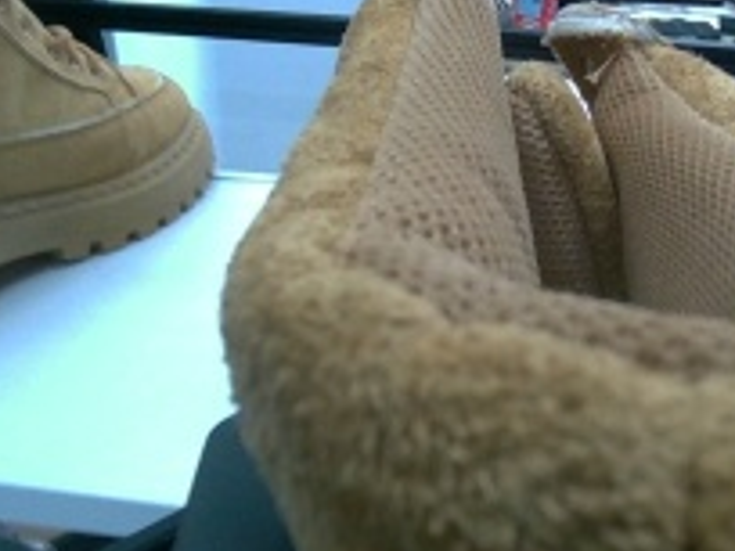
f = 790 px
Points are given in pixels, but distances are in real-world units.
The straight-line distance between the spot at pixel (711, 9) and the spot at pixel (19, 293) is 1.514m.
The straight-line distance between the spot at pixel (9, 347) and the spot at pixel (354, 221) is 0.265m.
The z-distance from the camera to the spot at pixel (19, 293) is 0.339m.
Taking the spot at pixel (426, 174) as the reference, the spot at pixel (711, 9) is farther away by 1.410m.
The distance from the spot at pixel (16, 307) to the spot at pixel (426, 174) is 0.294m.
Comparing how far the spot at pixel (9, 347) and the spot at pixel (109, 84) are from the camera, the nearer is the spot at pixel (9, 347).
In this image, the depth of the spot at pixel (354, 221) is roughly 0.066m.
